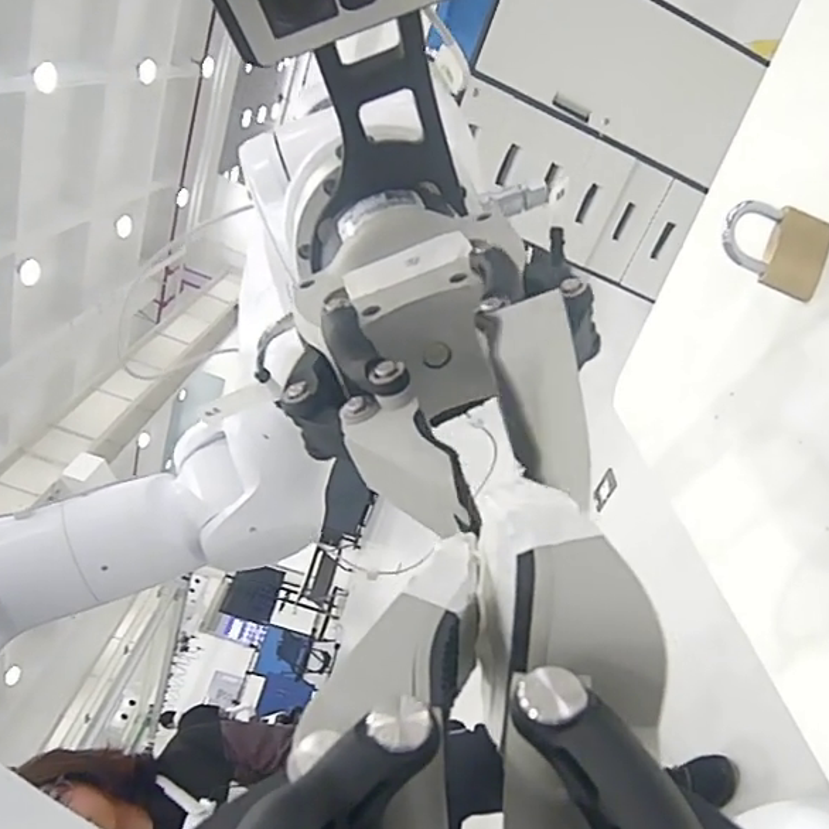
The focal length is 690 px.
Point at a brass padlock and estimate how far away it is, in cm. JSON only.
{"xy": [790, 268], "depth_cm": 38.1}
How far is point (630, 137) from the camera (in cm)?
160.5
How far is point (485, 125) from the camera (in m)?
1.68
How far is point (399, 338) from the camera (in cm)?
18.6
